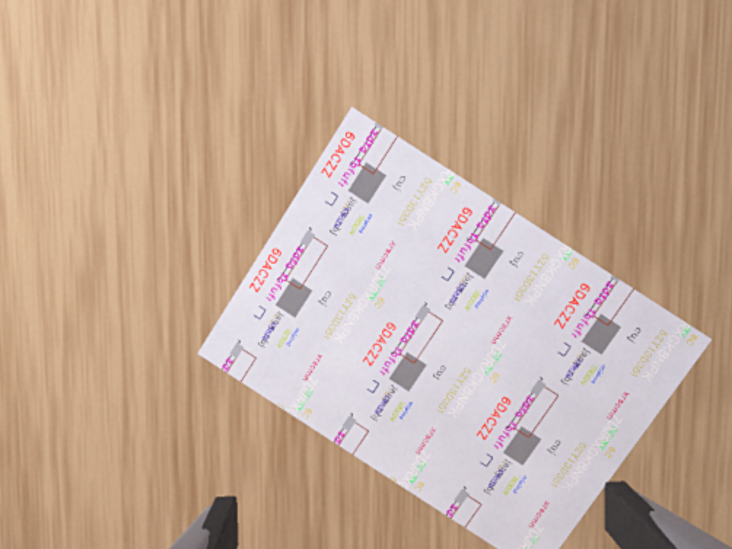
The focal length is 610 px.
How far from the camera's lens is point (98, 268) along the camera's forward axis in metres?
0.448

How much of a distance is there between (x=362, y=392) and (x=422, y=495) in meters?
0.088

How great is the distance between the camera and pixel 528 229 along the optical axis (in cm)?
42.2

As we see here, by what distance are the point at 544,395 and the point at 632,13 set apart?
0.877 feet

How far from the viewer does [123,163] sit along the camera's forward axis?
43.8 cm

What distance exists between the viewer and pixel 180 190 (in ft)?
1.433

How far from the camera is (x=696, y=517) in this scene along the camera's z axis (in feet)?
1.436

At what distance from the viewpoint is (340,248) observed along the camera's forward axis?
433 millimetres

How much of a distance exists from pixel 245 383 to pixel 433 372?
0.450 feet

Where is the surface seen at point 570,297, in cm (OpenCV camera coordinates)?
(14.3, 1.6, 42.5)

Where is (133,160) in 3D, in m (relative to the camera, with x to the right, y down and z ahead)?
(-0.166, -0.082, 0.437)

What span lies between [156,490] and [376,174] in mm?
287

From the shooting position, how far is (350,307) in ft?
1.436

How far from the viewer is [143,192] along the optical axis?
439 mm

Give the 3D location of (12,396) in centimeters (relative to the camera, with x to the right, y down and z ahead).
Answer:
(-26.5, 9.2, 46.5)

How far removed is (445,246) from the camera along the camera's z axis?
1.403ft
